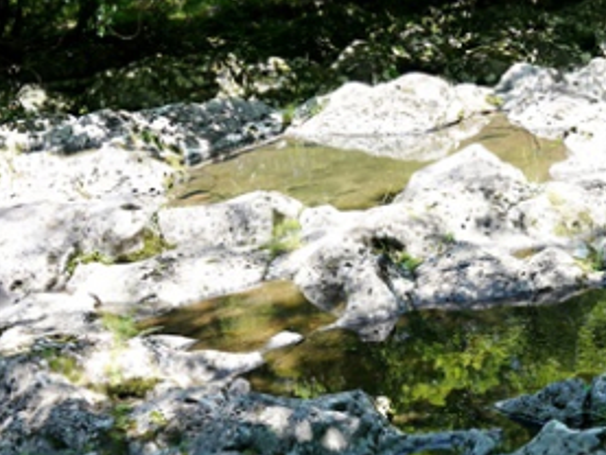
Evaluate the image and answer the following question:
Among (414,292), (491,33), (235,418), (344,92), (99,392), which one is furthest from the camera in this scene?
(491,33)

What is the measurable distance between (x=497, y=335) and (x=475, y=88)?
9458mm

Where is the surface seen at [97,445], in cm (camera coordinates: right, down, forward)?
(-118, 128, 598)

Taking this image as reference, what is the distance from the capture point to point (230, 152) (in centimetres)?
1506

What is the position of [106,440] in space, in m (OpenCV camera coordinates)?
(-1.14, 1.26, 6.01)

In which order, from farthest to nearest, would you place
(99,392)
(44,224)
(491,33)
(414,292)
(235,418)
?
(491,33)
(44,224)
(414,292)
(99,392)
(235,418)

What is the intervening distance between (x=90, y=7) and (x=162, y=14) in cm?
140

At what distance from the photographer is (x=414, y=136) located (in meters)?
14.8

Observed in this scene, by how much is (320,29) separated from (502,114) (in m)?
5.35

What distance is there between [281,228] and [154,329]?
2.37 metres

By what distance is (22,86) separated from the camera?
56.8ft

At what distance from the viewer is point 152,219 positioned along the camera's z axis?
429 inches

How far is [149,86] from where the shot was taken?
17.3 metres

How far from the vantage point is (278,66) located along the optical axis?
18.0 meters

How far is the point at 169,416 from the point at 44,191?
7533 mm

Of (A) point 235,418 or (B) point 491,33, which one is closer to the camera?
(A) point 235,418

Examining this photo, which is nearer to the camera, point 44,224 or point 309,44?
point 44,224

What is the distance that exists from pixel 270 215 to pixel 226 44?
874cm

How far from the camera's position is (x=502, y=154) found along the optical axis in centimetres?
1309

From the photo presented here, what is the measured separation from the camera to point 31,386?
258 inches

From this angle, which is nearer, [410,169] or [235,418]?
[235,418]

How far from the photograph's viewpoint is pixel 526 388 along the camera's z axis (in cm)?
640

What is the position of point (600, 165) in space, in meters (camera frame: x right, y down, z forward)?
(3.62, -0.77, 11.65)
